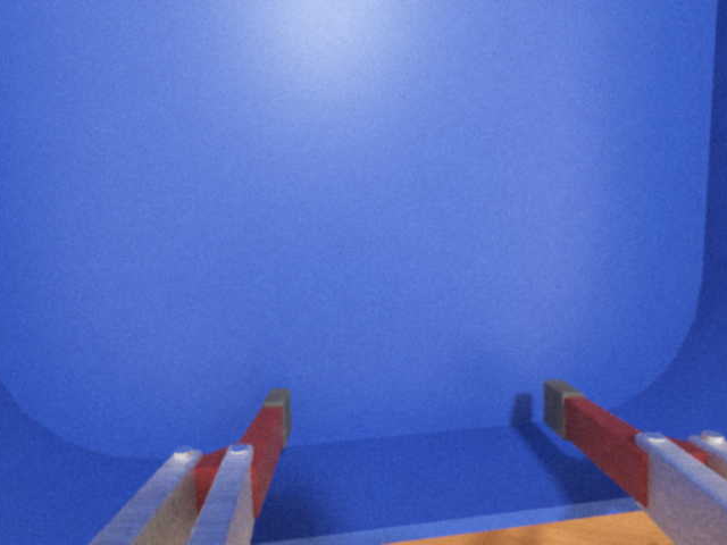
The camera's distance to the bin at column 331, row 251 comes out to seven inches.
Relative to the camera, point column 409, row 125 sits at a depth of seven inches.
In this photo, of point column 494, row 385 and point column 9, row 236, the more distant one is point column 494, row 385.
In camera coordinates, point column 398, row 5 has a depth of six inches.
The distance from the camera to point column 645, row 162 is seven inches.
